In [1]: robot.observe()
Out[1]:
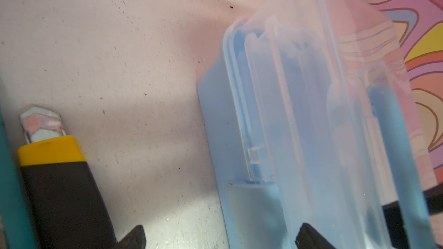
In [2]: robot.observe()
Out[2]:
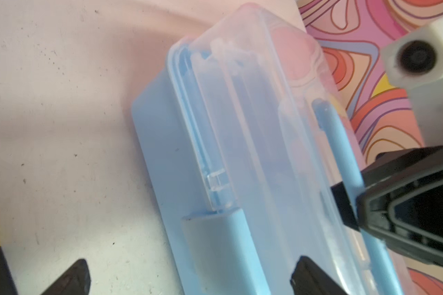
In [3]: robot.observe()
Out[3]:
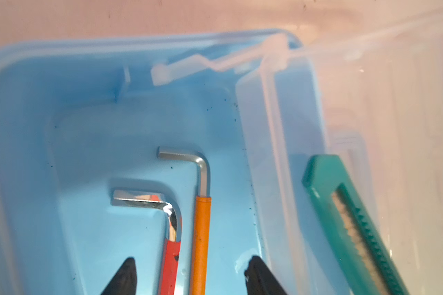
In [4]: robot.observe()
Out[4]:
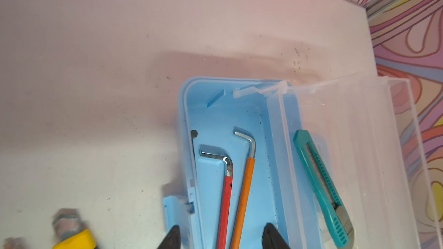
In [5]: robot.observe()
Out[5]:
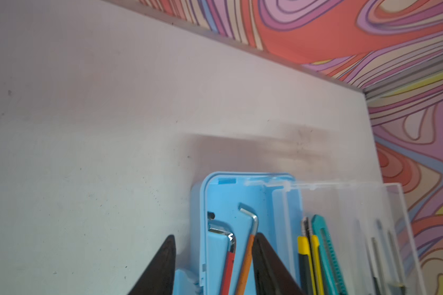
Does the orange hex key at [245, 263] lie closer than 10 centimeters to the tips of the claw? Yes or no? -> no
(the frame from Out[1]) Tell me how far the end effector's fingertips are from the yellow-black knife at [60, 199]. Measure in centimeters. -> roughly 10.0 centimeters
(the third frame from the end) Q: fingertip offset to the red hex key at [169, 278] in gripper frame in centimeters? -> left by 1.3 centimeters, down by 6.4 centimeters, forward by 4.3 centimeters
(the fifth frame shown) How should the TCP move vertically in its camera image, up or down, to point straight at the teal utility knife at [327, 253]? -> down
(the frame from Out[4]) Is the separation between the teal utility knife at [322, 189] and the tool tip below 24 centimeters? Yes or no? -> yes
